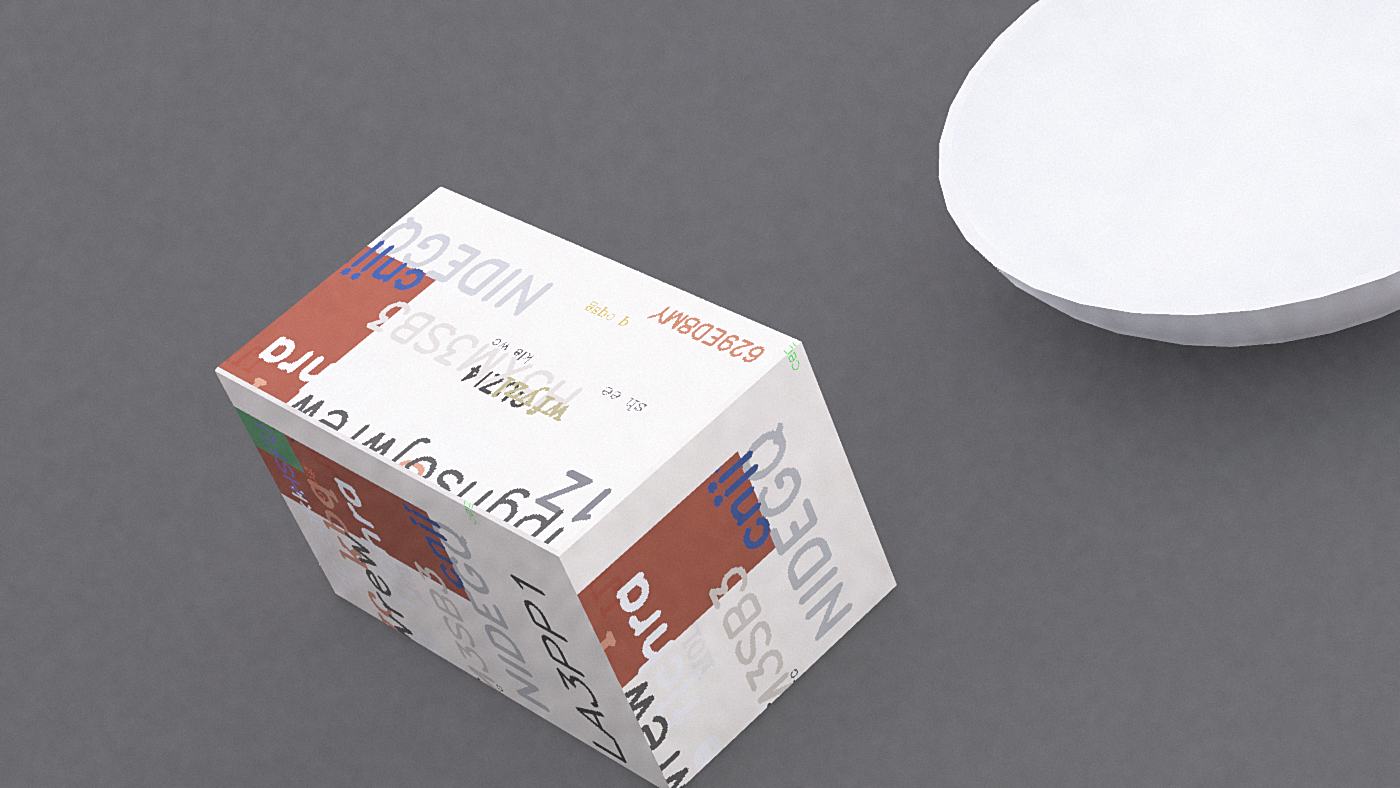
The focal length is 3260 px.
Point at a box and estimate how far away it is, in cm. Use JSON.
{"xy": [565, 479], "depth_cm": 65.6}
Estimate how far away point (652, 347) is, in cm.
68.0
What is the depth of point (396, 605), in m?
0.739
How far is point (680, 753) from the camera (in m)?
0.680
